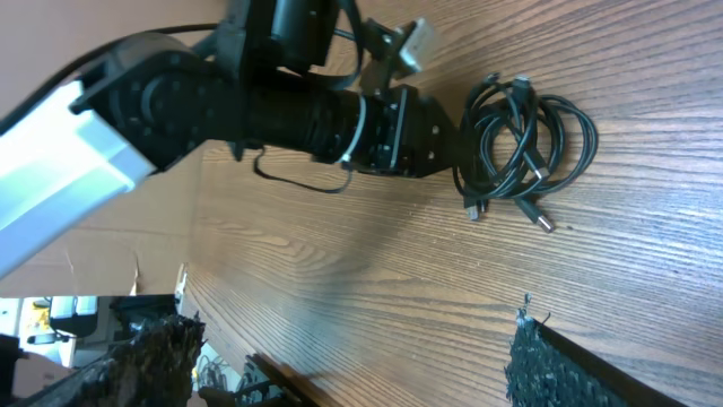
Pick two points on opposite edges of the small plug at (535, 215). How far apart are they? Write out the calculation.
Actual span ≈ 3.7 cm
Edges: (518, 198), (551, 231)
Span in pixels = √((551 - 518)² + (231 - 198)²) = 47 px
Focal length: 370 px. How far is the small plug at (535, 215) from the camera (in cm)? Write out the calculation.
Depth = focal length · actual span / span in pixels = 370 · 3.7 / 47 = 29.1 cm
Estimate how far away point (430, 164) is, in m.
0.303
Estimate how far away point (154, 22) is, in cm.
84.9
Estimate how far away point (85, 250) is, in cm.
79.5
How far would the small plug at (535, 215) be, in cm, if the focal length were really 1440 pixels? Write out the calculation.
Depth = focal length · actual span / span in pixels = 1440 · 3.7 / 47 = 113.4 cm
